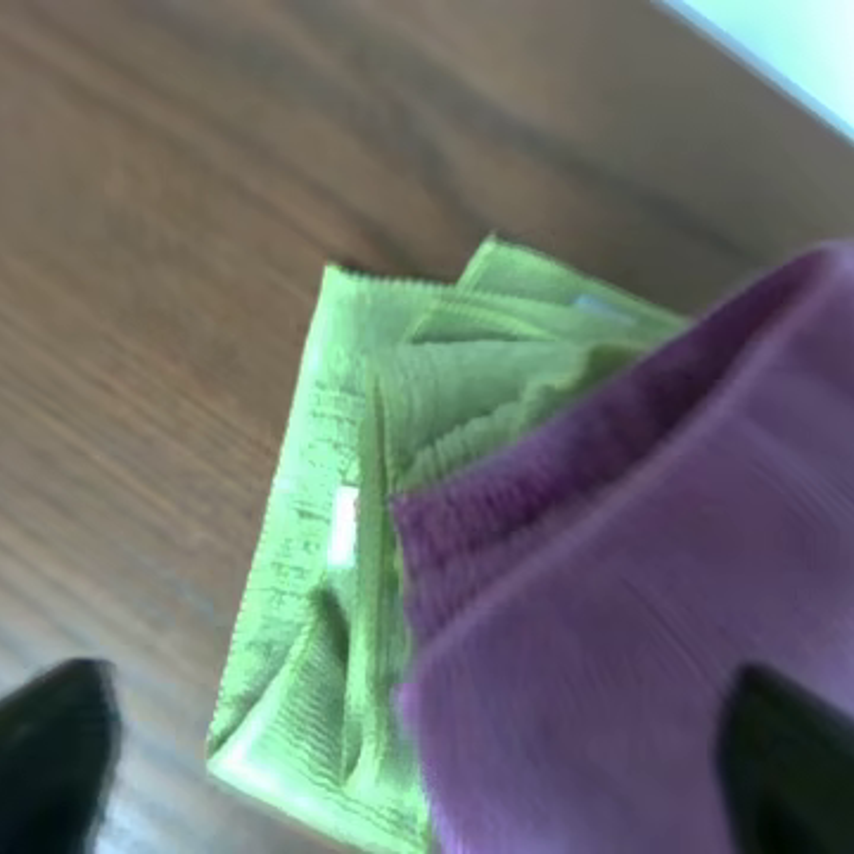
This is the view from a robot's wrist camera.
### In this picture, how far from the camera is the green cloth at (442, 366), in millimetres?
~192 mm

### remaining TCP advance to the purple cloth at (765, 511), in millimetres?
~64 mm

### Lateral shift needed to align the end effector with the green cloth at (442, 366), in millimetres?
9 mm right

